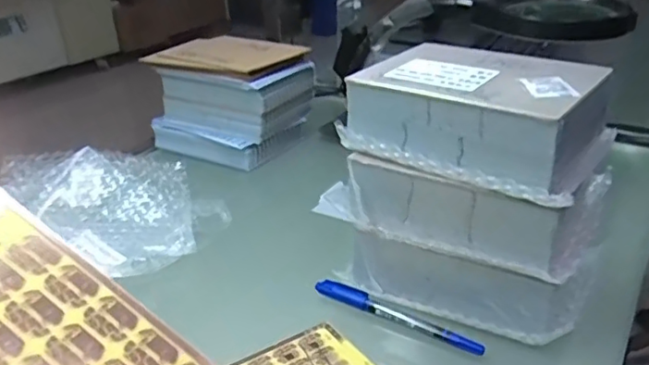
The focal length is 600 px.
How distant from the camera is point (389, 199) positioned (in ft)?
1.452

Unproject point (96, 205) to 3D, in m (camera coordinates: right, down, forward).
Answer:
(-0.215, 0.021, 0.564)

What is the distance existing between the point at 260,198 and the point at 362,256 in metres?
0.274

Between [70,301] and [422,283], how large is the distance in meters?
0.280

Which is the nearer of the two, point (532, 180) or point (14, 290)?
point (14, 290)

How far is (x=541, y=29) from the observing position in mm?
623

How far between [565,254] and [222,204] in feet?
1.403

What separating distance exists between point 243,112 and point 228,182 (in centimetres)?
9.4

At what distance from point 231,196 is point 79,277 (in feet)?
1.601

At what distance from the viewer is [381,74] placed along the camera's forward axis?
1.427ft

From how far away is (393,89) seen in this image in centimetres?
40.9

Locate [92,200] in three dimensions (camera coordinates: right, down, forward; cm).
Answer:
(-22.0, 1.7, 56.8)

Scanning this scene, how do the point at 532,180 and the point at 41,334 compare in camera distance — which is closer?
the point at 41,334

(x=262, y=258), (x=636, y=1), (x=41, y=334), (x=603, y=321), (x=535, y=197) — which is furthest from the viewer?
(x=636, y=1)

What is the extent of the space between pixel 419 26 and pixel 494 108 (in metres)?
0.804

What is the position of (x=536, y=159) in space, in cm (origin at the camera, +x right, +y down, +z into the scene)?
(12.8, -1.4, 36.2)

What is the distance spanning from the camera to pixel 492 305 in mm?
425

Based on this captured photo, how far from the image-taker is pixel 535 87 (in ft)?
1.286

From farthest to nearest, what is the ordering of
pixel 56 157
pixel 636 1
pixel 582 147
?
pixel 636 1
pixel 56 157
pixel 582 147

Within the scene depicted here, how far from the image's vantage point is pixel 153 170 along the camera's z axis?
23.93 inches

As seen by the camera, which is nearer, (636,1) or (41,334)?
(41,334)

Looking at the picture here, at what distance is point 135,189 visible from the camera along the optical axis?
579 millimetres

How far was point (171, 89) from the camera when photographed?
0.723m
